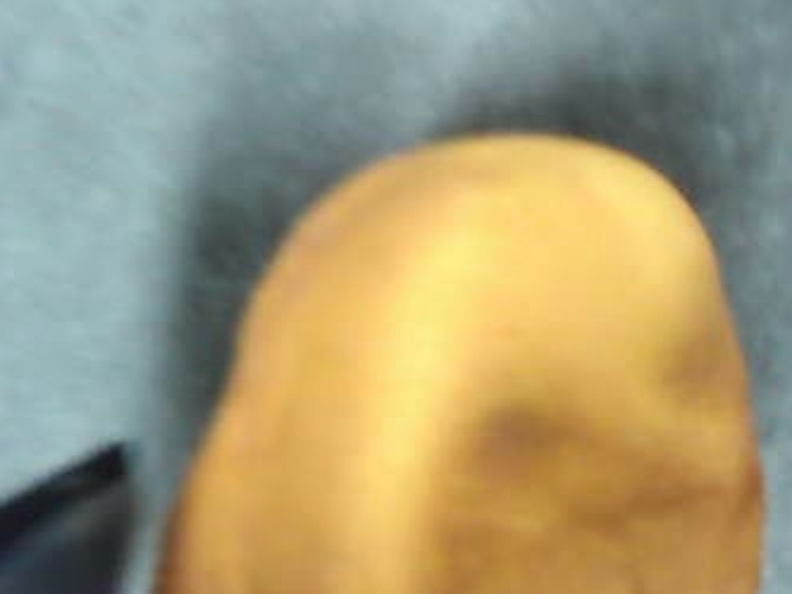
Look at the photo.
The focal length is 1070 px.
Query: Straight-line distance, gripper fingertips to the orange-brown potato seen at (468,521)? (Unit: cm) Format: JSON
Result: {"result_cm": 4.0}
